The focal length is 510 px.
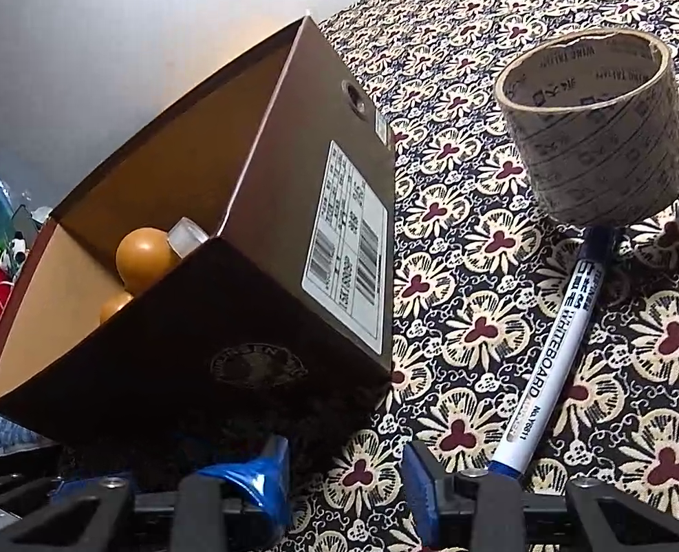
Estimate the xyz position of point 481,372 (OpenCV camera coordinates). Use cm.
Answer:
(6.3, 4.2, 21.8)

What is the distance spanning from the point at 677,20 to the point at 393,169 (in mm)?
225

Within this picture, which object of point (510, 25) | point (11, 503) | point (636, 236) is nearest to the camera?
point (11, 503)

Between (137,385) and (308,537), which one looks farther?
(137,385)

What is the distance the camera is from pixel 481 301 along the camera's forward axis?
23.9cm

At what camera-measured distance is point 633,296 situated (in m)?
0.190

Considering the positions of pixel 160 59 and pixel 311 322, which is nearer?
pixel 311 322

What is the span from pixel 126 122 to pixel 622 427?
2.719ft

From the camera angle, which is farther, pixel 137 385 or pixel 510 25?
pixel 510 25

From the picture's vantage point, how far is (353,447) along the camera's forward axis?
235 mm

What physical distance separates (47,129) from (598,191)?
2.939ft

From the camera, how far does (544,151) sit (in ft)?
0.631

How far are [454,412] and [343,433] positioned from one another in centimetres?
5.9

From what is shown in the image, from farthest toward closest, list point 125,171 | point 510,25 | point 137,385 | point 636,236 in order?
point 125,171 → point 510,25 → point 137,385 → point 636,236

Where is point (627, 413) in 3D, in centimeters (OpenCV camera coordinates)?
(10.8, 4.9, 16.6)

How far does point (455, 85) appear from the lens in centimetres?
35.5

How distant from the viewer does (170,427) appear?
307 mm

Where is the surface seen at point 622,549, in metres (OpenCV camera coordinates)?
(0.040, 0.038, 0.057)

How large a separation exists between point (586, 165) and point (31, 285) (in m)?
0.443

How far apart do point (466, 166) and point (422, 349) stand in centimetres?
12.2

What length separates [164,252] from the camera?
405 mm

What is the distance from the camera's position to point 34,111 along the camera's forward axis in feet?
2.485

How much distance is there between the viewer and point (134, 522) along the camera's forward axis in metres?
0.081
